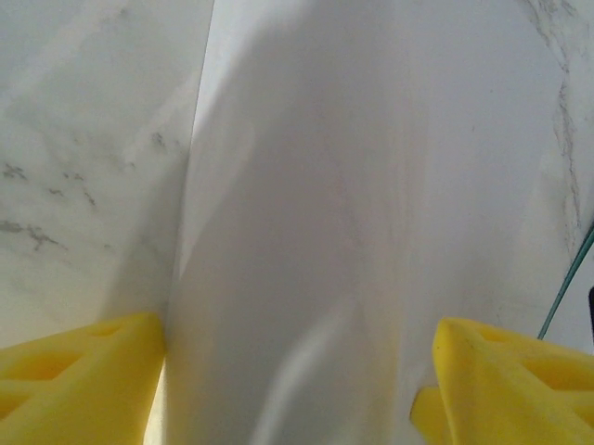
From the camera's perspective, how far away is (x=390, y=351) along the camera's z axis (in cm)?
14.4

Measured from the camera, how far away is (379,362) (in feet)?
0.462

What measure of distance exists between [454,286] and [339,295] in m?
0.069

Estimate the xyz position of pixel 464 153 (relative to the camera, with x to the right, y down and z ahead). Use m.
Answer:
(0.073, -0.029, 0.157)

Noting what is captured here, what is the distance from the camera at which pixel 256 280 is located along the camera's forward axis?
107mm

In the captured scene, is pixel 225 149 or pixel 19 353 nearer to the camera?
pixel 19 353

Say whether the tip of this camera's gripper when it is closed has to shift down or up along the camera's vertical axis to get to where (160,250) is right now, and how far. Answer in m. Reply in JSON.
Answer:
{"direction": "up", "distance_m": 0.022}

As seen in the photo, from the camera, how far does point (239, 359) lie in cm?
10.6

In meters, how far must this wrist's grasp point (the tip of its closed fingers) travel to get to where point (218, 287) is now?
0.026

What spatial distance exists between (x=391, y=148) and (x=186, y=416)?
109 mm

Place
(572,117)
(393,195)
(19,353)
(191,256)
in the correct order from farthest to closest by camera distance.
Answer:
(572,117) > (393,195) > (191,256) > (19,353)

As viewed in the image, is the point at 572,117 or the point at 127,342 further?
the point at 572,117

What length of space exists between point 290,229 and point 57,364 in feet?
0.218

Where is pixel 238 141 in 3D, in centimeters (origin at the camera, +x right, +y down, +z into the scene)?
(-1.6, -2.2, 10.0)

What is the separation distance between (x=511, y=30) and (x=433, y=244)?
0.108 meters

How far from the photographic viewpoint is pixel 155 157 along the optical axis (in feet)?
0.291

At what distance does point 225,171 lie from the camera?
9.9 centimetres

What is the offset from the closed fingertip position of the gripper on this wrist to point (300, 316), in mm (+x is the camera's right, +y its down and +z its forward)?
(0, 1, 21)

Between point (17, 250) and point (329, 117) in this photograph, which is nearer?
point (17, 250)

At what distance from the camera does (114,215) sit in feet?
0.280

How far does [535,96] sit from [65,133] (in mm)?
208

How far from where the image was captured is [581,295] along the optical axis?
24.7 cm

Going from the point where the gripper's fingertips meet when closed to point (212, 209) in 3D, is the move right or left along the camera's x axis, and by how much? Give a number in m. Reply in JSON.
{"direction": "left", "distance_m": 0.024}

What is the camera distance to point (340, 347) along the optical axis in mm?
128

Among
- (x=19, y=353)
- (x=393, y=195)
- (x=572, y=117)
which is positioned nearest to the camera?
(x=19, y=353)

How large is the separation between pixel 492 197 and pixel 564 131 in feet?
0.264

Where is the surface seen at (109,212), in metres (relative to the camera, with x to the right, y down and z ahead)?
(-0.044, -0.002, 0.085)
